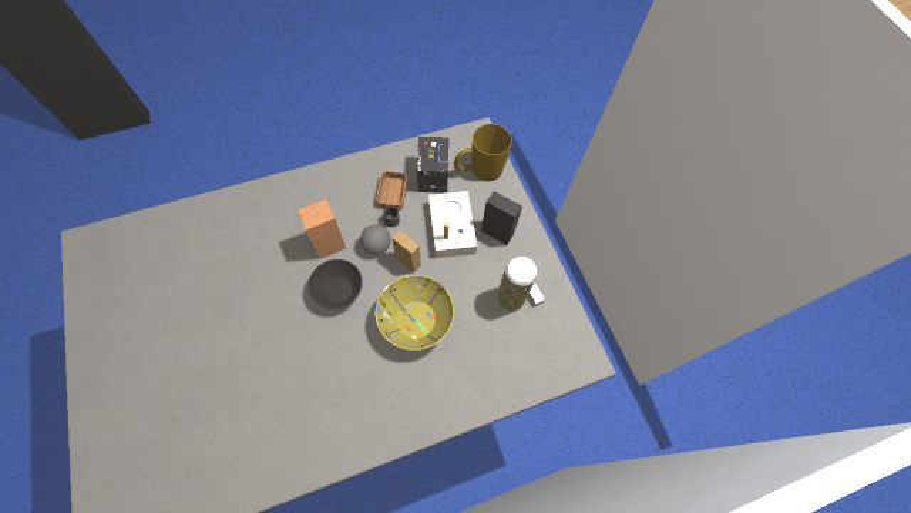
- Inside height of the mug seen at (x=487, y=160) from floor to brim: 93 millimetres
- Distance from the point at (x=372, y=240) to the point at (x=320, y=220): 102 millimetres
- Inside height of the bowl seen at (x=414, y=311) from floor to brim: 45 millimetres
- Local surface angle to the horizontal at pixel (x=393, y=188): 0 degrees
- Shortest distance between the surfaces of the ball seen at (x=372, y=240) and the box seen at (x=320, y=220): 30 millimetres
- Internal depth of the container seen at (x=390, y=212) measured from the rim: 28 millimetres
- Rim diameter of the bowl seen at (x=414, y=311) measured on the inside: 130 millimetres
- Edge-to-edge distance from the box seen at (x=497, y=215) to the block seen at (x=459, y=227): 17 millimetres
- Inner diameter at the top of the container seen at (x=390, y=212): 27 millimetres
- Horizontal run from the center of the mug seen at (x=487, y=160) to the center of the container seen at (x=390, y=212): 232 millimetres
